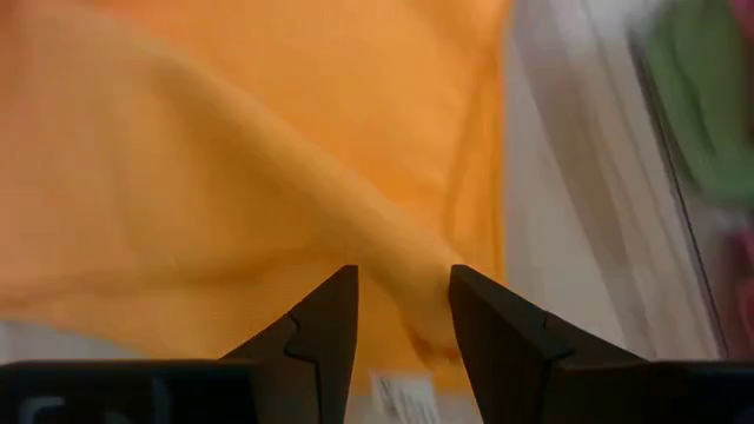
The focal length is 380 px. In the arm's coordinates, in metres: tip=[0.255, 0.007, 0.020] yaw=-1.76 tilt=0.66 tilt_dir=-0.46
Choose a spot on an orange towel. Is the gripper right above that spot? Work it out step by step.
Orange towel: pixel (252, 145)
Going straight down, the gripper lands at: (393, 286)
Offset right in the picture: about -0.050 m
Offset up in the picture: about 0.046 m
Picture right, in the arm's axes = (cos(yaw), sin(yaw)) = (cos(-1.76), sin(-1.76)) = (-0.188, -0.982)
Picture up, in the arm's axes = (-sin(yaw), cos(yaw)) = (0.982, -0.188)
Move = offset right * picture right + offset up * picture up = -0.050 * (-0.188, -0.982) + 0.046 * (0.982, -0.188) = (0.055, 0.040) m
Target = tip + move = (0.255, 0.007) + (0.055, 0.040) = (0.310, 0.047) m
Distance to move = sqrt(0.055^2 + 0.040^2) = 0.068 m
Lined up (within 0.02 m)? 0.068 >= 0.02, so no
